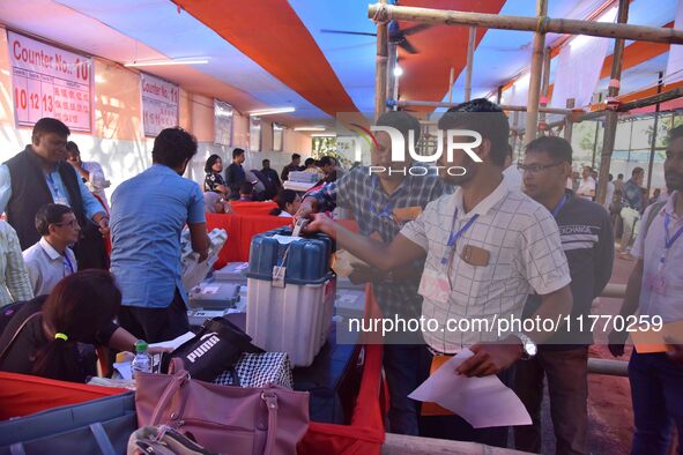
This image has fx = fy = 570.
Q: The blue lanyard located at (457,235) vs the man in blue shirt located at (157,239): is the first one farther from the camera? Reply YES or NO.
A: NO
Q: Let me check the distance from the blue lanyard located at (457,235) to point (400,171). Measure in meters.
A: The segment joining the blue lanyard located at (457,235) and point (400,171) has a length of 0.403 meters.
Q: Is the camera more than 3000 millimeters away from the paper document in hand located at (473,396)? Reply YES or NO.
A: NO
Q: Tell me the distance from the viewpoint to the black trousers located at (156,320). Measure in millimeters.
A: The black trousers located at (156,320) sits 2359 millimeters from the camera.
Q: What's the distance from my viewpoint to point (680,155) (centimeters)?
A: The camera sees point (680,155) at a depth of 171.2 centimeters.
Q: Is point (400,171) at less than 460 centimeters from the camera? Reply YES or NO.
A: YES
